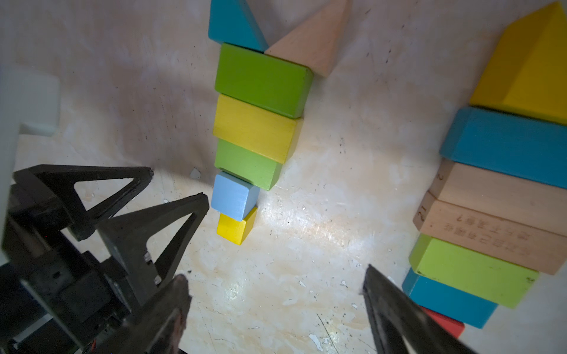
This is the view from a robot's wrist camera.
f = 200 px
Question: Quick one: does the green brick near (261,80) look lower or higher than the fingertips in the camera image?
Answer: Higher.

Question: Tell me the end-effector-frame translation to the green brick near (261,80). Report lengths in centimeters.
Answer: 1.2cm left, 7.9cm up and 8.0cm forward.

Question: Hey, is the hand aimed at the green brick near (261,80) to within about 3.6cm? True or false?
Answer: False.

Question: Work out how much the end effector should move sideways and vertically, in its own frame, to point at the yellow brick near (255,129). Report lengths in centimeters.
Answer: 1.7cm left and 4.9cm up.

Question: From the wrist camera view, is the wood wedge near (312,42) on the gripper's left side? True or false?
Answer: False.

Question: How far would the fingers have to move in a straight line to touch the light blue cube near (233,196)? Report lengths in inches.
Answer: About 3.1in.

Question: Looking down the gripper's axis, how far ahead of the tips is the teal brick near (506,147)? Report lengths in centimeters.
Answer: About 4.5cm.

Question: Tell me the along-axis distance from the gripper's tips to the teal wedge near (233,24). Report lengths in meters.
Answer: About 0.093m.

